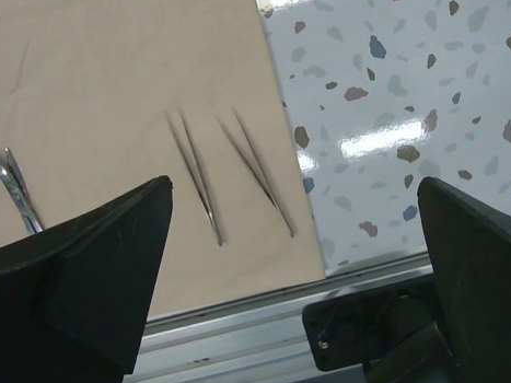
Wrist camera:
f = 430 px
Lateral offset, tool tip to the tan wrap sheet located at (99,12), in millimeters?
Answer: Left 170 millimeters.
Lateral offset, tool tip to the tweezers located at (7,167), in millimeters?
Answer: Left 266 millimeters.
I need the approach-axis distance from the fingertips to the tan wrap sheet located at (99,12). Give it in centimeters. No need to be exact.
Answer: Roughly 23 centimeters.
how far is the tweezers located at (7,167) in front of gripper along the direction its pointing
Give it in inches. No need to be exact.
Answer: Roughly 6 inches.
